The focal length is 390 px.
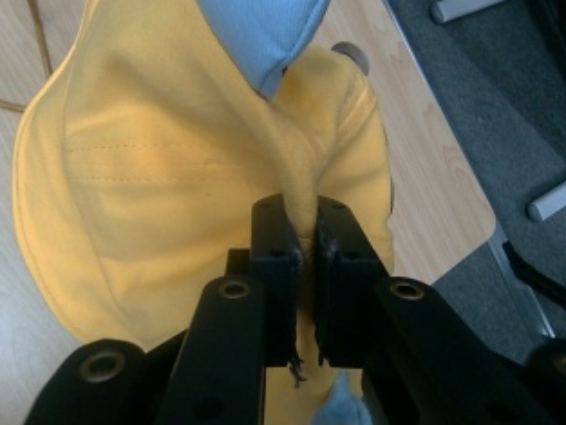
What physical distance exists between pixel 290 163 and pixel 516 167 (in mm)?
1548

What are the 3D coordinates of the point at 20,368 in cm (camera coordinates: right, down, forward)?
(-19.5, 11.6, 27.9)

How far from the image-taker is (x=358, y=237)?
87mm

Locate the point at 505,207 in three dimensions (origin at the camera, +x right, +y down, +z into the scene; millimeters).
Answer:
(742, -18, 1361)

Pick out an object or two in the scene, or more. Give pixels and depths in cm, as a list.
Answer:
- yellow hat (174, 165): 13.0 cm

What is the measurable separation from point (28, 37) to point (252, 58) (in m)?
0.323

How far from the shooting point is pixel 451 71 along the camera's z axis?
4.450 feet

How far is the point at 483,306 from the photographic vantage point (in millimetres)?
1267

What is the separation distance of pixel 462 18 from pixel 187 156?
158.5 centimetres

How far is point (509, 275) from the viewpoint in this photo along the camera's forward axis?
1.310 meters

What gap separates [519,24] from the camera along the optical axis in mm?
1522

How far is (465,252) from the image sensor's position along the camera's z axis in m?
0.457

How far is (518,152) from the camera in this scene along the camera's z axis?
142.1 centimetres

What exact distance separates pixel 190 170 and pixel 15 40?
0.289 metres

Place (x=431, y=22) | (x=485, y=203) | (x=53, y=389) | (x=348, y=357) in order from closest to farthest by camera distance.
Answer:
1. (x=53, y=389)
2. (x=348, y=357)
3. (x=485, y=203)
4. (x=431, y=22)

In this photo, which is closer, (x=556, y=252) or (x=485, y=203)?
(x=485, y=203)

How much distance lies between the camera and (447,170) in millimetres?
465

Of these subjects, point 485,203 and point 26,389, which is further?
point 485,203
